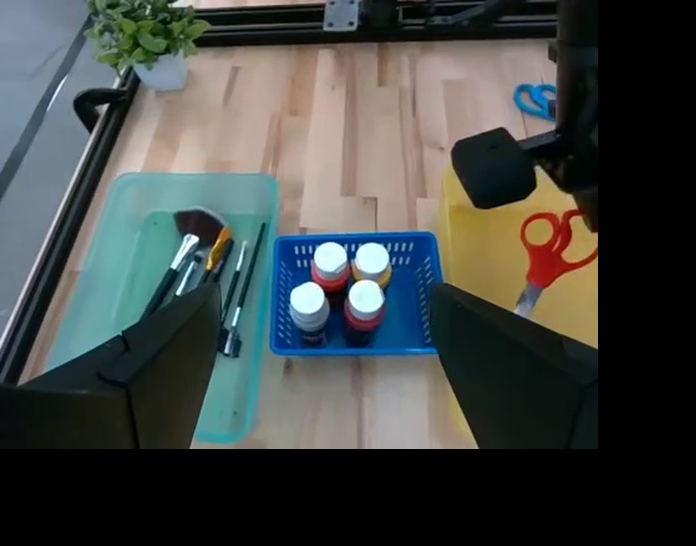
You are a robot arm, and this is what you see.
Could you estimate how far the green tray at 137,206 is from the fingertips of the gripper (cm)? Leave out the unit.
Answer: 41.9
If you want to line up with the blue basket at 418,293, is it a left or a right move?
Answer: right
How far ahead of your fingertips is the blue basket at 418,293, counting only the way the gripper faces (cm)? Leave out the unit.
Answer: 26.4
